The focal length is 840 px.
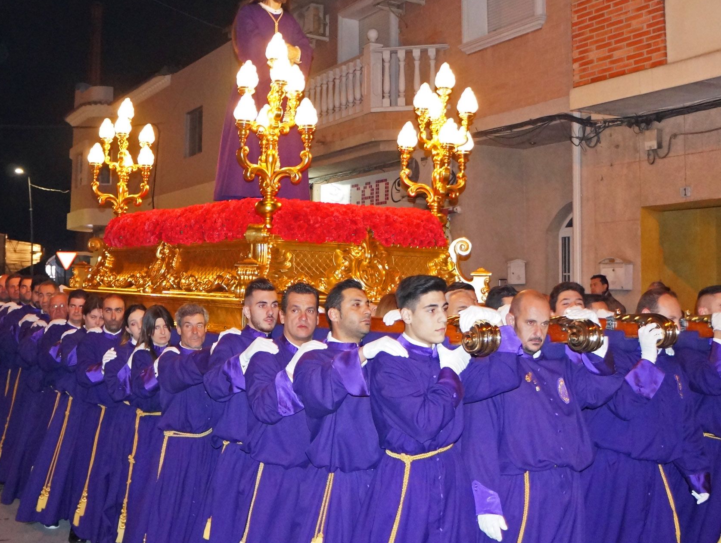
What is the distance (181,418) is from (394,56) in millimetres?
9308

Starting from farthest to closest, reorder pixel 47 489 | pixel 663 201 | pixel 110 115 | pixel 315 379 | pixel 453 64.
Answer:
pixel 110 115, pixel 453 64, pixel 663 201, pixel 47 489, pixel 315 379

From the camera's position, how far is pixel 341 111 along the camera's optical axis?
13.7m

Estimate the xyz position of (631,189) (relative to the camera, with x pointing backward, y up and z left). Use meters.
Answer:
(-10.09, 0.98, -3.26)

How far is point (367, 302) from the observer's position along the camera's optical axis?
3.95 meters

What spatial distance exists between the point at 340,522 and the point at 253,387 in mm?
777

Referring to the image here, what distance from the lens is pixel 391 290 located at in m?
5.95

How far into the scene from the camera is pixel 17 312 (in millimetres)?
8693

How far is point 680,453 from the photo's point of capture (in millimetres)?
4439

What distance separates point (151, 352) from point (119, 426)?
94 centimetres

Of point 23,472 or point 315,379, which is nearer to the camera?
point 315,379

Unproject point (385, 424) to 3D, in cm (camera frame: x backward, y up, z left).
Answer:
(-351, -64, -10)

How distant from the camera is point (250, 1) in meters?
6.63

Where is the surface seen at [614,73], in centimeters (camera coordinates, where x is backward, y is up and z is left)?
(-988, 234, -300)

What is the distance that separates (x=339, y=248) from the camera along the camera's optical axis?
5973 millimetres

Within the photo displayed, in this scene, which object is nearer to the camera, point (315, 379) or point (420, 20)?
point (315, 379)

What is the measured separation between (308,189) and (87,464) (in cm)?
274

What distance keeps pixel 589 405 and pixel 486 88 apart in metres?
8.49

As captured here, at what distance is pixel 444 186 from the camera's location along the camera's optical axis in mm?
6621

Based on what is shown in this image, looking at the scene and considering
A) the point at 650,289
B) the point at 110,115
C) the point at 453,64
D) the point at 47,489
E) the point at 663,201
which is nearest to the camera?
the point at 650,289

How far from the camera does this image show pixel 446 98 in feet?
21.1

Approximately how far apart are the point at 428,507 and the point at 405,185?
346 centimetres
